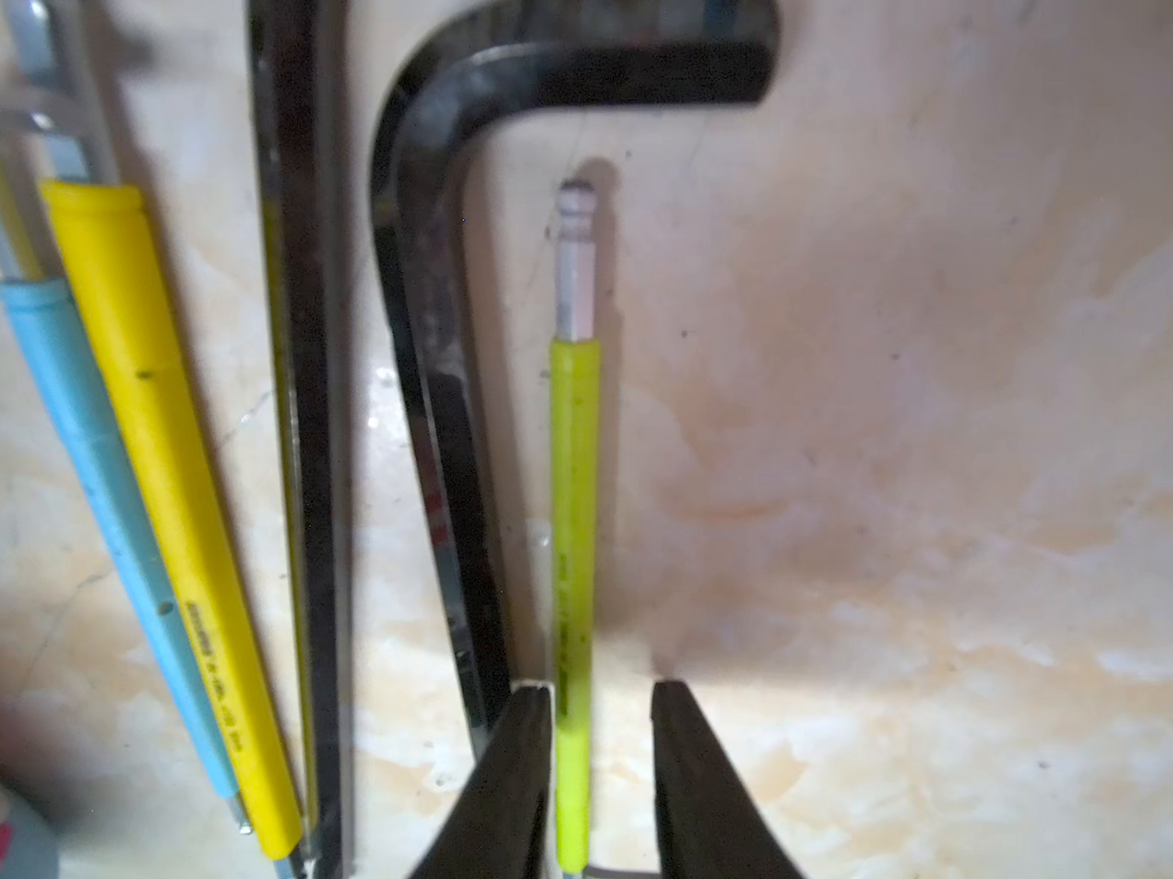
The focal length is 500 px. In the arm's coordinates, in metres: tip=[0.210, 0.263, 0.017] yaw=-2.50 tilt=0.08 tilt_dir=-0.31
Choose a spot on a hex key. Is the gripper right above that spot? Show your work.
Hex key: pixel (517, 57)
Where the gripper would land: (597, 700)
Offset right in the image: about -0.010 m
Offset up in the image: about 0.099 m
Image right, in the arm's axes = (cos(yaw), sin(yaw)) = (cos(-2.50), sin(-2.50)) = (-0.801, -0.598)
Image up, in the arm's axes = (-sin(yaw), cos(yaw)) = (0.598, -0.801)
Move = offset right * image right + offset up * image up = -0.010 * (-0.801, -0.598) + 0.099 * (0.598, -0.801) = (0.067, -0.073) m
New position = tip + move = (0.210, 0.263) + (0.067, -0.073) = (0.277, 0.190) m
Length of the move = sqrt(0.067^2 + (-0.073)^2) = 0.099 m
Lined up (within 0.02 m)? 0.099 >= 0.02, so no
